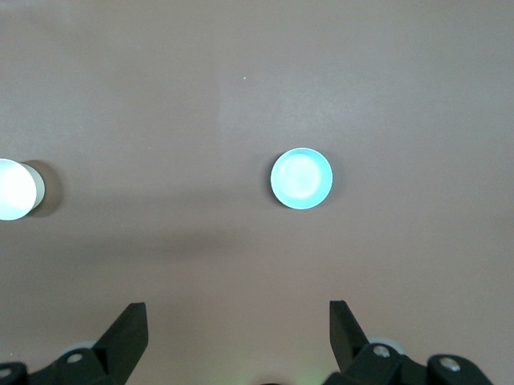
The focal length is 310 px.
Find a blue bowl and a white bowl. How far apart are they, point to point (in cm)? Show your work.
Blue bowl: at (302, 177), depth ≈ 62.8 cm
White bowl: at (14, 189), depth ≈ 61.6 cm
Offset in the image plane ≈ 57.7 cm
Depth offset = 62.8 - 61.6 = 1.2 cm
Distance = sqrt(offset in the image plane^2 + depth offset^2) = sqrt(57.7^2 + 1.2^2) = 57.7 cm
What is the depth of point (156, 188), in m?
0.65
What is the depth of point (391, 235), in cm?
66.6
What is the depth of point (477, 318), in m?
0.70
